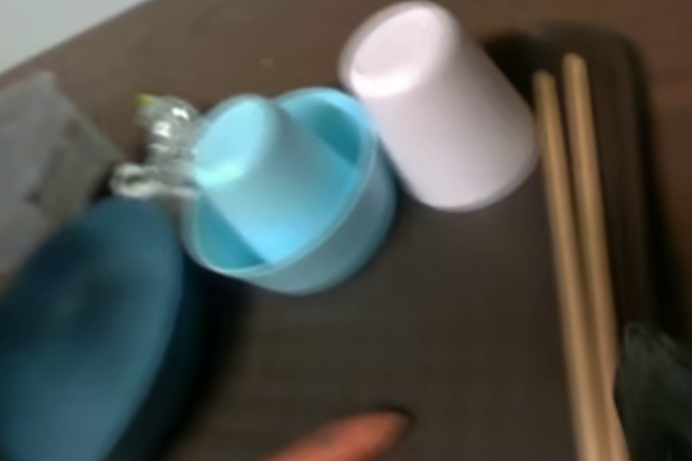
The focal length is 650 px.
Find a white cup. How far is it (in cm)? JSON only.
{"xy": [444, 105], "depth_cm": 28.6}
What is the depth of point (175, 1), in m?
0.72
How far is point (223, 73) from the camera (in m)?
0.56
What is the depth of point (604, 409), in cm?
23.0
